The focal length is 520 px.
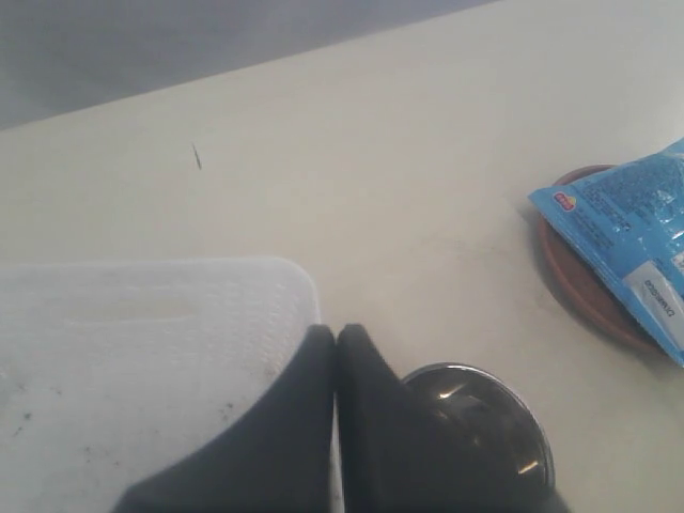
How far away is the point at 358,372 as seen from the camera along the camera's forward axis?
0.092 metres

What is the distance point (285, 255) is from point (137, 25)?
186 mm

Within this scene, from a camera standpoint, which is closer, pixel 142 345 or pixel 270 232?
pixel 142 345

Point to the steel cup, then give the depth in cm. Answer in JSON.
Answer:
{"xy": [481, 428], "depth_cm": 21.6}

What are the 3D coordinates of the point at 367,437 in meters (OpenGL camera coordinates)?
(0.004, -0.027, -0.071)

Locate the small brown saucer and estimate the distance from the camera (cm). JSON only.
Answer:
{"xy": [576, 279], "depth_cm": 32.6}

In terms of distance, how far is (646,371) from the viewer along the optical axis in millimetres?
312

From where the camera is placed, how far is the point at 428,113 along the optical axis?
415mm

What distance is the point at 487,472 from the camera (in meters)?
0.061

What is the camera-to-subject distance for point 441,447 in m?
0.068

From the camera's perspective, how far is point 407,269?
327 mm

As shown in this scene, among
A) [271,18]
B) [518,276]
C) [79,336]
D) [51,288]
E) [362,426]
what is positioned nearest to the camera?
[362,426]

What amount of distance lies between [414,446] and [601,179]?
320 millimetres

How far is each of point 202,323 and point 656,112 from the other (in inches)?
16.81

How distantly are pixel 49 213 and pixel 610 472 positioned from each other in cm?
34.1

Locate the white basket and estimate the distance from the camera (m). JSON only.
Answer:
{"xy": [138, 342], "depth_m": 0.246}

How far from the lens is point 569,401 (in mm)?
294

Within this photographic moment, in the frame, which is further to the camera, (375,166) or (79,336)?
(375,166)

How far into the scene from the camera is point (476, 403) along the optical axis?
0.213 meters

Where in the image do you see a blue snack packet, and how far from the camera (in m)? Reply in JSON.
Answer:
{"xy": [631, 224], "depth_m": 0.318}

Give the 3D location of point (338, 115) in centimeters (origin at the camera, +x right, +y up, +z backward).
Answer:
(-0.2, 8.9, -39.8)
